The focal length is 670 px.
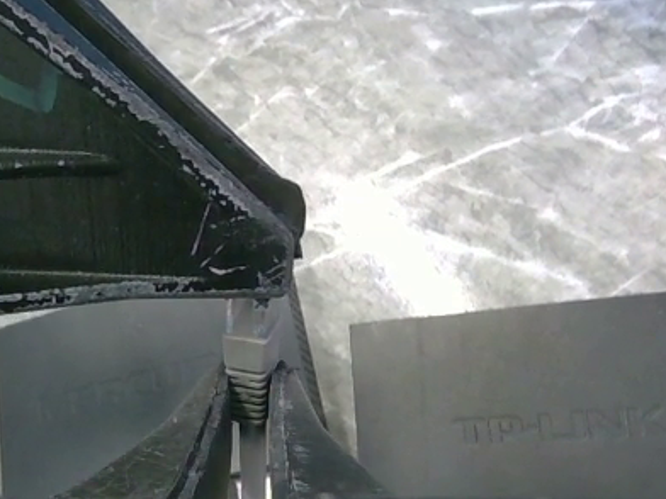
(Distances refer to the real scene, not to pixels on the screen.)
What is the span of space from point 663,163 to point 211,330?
0.220 m

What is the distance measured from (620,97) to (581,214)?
0.062m

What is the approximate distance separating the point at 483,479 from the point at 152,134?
0.208 m

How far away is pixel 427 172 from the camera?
33.9 cm

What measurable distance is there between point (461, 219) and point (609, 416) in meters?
0.112

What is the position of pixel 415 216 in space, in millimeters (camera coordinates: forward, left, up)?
(333, -39, 16)

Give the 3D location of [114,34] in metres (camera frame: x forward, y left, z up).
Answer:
(0.114, 0.037, 0.037)

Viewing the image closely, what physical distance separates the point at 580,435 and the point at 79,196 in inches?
8.63

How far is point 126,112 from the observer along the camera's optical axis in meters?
0.105

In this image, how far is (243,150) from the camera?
12.5 centimetres

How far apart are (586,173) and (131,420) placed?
0.792 ft

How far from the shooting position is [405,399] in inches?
10.96

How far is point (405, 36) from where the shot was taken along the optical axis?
1.211ft

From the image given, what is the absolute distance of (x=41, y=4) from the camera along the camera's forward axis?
0.098 m

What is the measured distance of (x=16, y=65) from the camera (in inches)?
3.94

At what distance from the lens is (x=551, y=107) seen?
1.109ft

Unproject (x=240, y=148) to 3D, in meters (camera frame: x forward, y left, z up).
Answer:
(0.125, 0.017, 0.019)

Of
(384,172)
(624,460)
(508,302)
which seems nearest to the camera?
(624,460)

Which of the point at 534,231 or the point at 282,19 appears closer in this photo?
the point at 534,231

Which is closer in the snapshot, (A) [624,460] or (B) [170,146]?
(B) [170,146]

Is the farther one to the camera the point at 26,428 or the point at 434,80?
the point at 434,80

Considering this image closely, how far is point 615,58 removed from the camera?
340 millimetres

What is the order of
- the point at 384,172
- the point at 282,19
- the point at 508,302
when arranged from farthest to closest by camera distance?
the point at 282,19 > the point at 384,172 > the point at 508,302
